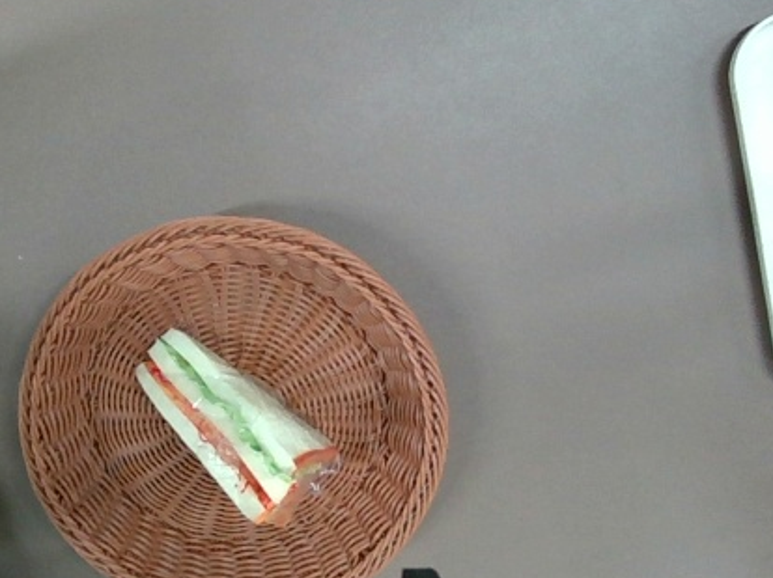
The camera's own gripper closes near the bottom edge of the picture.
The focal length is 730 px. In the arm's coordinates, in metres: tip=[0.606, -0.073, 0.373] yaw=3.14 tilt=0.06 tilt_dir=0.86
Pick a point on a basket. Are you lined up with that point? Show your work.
Basket: at (294, 310)
Going straight down, the gripper lands at: (287, 308)
Gap right in the picture ~ 0.004 m
Gap up in the picture ~ -0.002 m
Picture right, in the arm's axes = (cos(yaw), sin(yaw)) = (cos(3.14), sin(3.14)) = (-1.000, 0.002)
Picture up, in the arm's axes = (-sin(yaw), cos(yaw)) = (-0.002, -1.000)
Move = gap right * picture right + gap up * picture up = 0.004 * (-1.000, 0.002) + (-0.002) * (-0.002, -1.000) = (-0.004, 0.002) m
Target = tip + move = (0.606, -0.073) + (-0.004, 0.002) = (0.602, -0.071) m
Length of the move = sqrt((-0.004)**2 + 0.002**2) = 0.004 m
Lined up (within 0.02 m)? 0.004 < 0.02, so yes
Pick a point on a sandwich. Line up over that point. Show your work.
Sandwich: at (266, 455)
Going straight down, the gripper lands at: (287, 308)
Gap right in the picture ~ -0.011 m
Gap up in the picture ~ -0.074 m
Picture right, in the arm's axes = (cos(yaw), sin(yaw)) = (cos(3.14), sin(3.14)) = (-1.000, 0.002)
Picture up, in the arm's axes = (-sin(yaw), cos(yaw)) = (-0.002, -1.000)
Move = gap right * picture right + gap up * picture up = -0.011 * (-1.000, 0.002) + (-0.074) * (-0.002, -1.000) = (0.011, 0.074) m
Target = tip + move = (0.606, -0.073) + (0.011, 0.074) = (0.617, 0.001) m
Length of the move = sqrt(0.011**2 + 0.074**2) = 0.075 m
Already lined up (within 0.02 m)? 0.075 >= 0.02, so no
